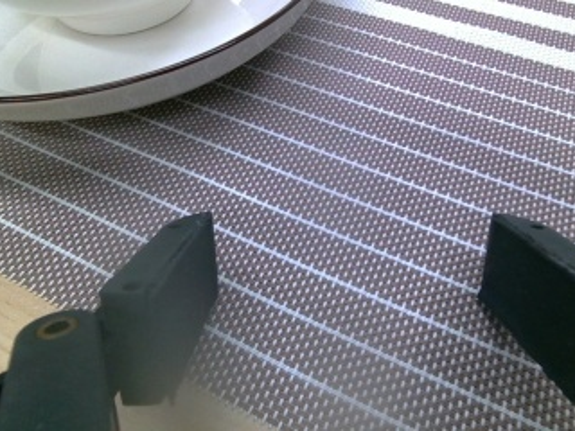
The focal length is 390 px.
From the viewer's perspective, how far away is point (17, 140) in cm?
13.9

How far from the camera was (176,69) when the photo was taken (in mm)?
105

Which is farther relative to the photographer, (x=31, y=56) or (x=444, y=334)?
(x=31, y=56)

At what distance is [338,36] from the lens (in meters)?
0.16

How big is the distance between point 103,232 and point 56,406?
0.263ft

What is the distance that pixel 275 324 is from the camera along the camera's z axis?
0.10m

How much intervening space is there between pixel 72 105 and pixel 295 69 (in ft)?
0.26

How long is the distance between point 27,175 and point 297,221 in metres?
0.09

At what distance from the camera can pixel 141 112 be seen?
142mm

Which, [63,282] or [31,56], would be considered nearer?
[63,282]

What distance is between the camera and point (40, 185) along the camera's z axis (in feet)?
0.42

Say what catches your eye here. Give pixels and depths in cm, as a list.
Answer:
- striped placemat (428, 135): 12.9 cm
- saucer (117, 61): 14.6 cm

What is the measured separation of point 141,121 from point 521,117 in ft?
0.44

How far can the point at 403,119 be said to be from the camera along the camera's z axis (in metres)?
0.13

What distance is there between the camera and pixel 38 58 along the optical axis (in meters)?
0.15

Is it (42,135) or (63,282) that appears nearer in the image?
(63,282)

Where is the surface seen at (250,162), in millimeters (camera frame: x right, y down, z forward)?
(-12, -17, 128)

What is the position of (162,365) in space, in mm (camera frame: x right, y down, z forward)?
(-20, 24, 65)
